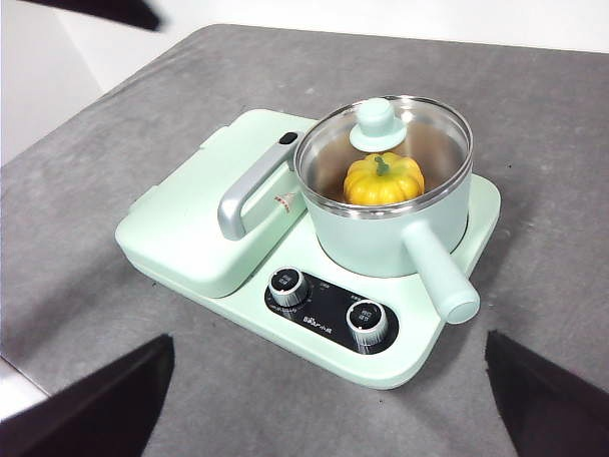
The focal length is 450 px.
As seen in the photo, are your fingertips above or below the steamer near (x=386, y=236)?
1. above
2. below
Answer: 2
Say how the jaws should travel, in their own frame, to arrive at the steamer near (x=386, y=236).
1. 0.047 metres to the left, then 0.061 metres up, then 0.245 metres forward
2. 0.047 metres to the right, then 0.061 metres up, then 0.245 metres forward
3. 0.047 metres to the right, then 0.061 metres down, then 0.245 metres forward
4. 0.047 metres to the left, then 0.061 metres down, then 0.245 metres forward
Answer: 3
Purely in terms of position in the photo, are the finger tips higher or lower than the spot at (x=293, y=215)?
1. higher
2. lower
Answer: 2
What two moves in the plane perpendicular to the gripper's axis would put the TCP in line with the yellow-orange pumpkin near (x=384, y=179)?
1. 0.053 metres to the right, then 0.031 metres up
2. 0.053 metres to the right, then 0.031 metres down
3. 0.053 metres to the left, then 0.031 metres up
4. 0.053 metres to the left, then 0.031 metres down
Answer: 2
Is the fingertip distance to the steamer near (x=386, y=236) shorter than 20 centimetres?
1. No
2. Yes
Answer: 1
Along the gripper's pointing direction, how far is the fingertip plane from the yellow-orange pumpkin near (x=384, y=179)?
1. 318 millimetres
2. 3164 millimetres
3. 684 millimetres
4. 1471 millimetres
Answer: 1
